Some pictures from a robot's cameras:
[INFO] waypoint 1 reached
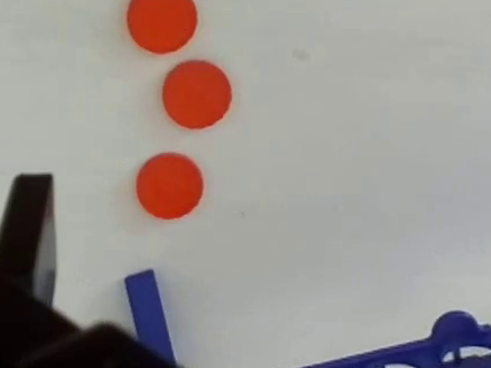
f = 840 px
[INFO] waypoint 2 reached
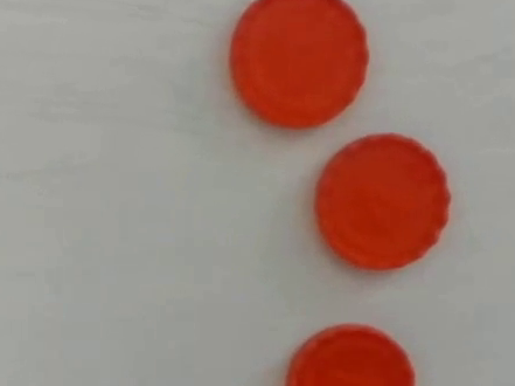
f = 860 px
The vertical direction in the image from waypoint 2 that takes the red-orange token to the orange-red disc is down.
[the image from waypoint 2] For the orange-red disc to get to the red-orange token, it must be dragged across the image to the left.
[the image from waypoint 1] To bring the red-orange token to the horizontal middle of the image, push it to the right.
